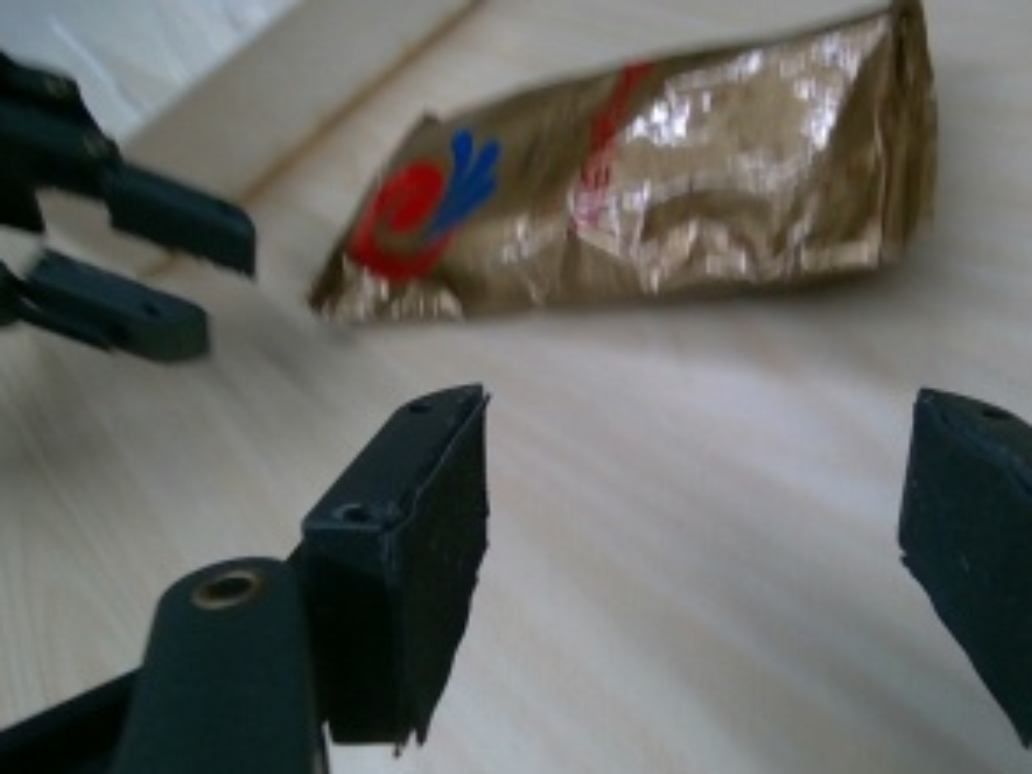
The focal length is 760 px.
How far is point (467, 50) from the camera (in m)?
0.34
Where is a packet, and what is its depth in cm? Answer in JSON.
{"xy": [718, 169], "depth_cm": 19.6}
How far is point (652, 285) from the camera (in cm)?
19.6
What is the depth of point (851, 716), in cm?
14.2
